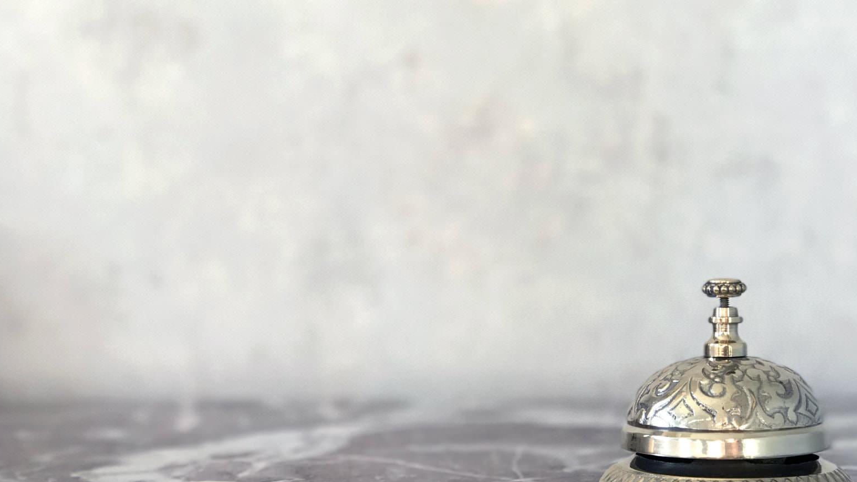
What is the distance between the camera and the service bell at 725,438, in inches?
Roughly 21.6 in.

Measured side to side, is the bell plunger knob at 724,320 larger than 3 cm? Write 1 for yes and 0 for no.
0

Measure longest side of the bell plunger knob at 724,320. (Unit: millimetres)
Roughly 27 mm.

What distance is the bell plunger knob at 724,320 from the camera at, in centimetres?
Roughly 58.0 cm.

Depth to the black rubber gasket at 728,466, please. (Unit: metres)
Roughly 0.559 m.

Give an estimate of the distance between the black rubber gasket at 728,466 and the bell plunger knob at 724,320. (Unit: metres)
Roughly 0.054 m.

